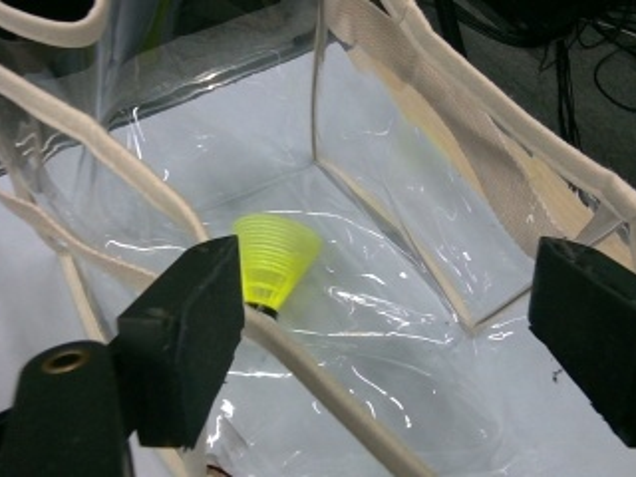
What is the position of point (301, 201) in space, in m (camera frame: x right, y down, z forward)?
(-0.013, -0.031, 0.365)

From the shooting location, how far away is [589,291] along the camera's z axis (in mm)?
74

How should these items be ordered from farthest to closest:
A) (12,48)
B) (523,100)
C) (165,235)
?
(523,100) > (165,235) > (12,48)

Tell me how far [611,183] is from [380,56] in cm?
13.7

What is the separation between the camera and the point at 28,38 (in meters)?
0.188

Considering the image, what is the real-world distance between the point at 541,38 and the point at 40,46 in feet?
5.088

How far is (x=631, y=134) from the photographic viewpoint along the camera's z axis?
47.98 inches

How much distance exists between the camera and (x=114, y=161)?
14.6 centimetres

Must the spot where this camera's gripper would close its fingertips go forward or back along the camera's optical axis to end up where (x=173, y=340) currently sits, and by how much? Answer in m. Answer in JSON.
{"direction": "back", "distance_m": 0.044}

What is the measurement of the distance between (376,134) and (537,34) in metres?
1.274

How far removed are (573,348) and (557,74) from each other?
1.543 metres

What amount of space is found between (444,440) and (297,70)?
1.158 ft

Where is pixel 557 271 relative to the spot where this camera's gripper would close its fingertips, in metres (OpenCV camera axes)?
(0.031, 0.000, -0.028)

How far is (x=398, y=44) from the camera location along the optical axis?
213mm

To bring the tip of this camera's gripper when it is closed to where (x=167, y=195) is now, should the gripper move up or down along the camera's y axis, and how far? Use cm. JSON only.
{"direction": "up", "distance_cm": 1.9}

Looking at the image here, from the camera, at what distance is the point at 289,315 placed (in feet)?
1.053

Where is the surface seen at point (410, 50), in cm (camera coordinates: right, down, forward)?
(4.6, -9.3, 20.9)

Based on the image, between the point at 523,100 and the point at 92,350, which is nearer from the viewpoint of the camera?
the point at 92,350

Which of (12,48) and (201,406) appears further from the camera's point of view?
(12,48)

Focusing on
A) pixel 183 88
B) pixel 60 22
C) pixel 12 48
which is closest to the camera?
pixel 60 22

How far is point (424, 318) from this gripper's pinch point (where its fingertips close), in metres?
0.226

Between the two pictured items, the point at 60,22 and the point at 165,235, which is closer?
the point at 60,22

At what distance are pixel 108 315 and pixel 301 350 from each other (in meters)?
0.254

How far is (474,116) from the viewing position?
194 mm

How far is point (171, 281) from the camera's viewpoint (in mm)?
79

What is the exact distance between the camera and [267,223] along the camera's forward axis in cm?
35.1

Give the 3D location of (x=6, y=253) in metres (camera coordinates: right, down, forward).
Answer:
(-0.234, 0.011, 0.344)
